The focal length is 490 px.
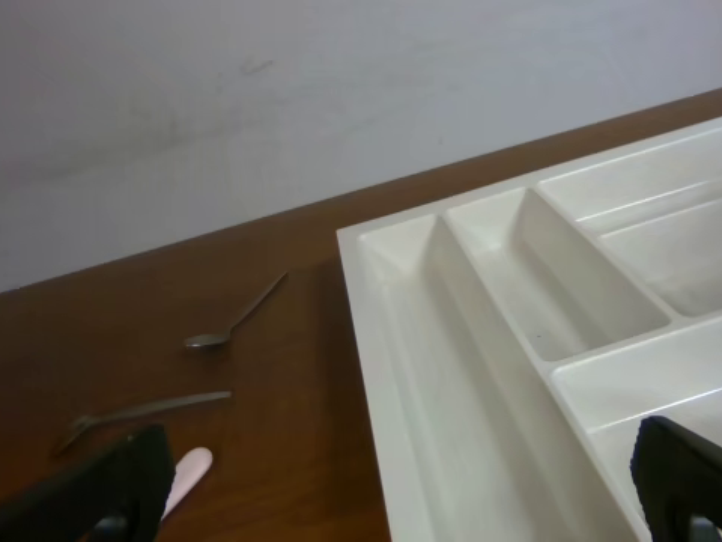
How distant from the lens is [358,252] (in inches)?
15.59

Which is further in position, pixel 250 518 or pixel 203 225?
pixel 203 225

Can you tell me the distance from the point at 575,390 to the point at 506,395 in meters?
0.05

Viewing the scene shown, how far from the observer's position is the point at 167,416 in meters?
0.37

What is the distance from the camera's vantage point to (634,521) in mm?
170

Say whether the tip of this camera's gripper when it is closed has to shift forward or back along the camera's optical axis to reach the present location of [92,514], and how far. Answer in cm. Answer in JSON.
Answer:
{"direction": "back", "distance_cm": 1.8}

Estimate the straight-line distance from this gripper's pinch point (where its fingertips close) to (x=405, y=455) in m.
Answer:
0.13

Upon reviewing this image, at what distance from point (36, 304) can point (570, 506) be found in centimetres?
60.6

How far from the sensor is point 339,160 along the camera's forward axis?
603mm

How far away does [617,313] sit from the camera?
0.976ft

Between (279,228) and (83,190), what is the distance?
22.8 cm

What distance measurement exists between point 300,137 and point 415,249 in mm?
243

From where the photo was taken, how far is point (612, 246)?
345mm

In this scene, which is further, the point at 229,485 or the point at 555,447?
the point at 229,485

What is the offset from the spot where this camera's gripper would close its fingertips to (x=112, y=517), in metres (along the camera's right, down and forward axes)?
(-0.048, 0.006, -0.012)

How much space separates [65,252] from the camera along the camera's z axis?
633 millimetres

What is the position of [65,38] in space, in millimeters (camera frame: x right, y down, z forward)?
(-295, -234, 516)

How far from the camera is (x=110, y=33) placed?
0.52 meters

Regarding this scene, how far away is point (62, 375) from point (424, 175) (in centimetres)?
43.3

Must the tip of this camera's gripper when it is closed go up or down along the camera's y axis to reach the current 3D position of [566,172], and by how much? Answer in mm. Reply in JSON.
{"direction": "up", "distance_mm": 124}

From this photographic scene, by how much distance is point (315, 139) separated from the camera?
58.7 cm

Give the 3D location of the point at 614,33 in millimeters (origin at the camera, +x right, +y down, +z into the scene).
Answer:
(304, -285, 556)

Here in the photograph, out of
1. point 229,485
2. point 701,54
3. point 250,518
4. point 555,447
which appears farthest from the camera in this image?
point 701,54

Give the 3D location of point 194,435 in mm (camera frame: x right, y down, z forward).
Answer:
(-114, 114, 349)

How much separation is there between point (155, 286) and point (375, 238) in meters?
0.27

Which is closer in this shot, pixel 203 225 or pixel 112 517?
pixel 112 517

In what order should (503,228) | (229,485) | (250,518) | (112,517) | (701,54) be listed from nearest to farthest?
(112,517) < (250,518) < (229,485) < (503,228) < (701,54)
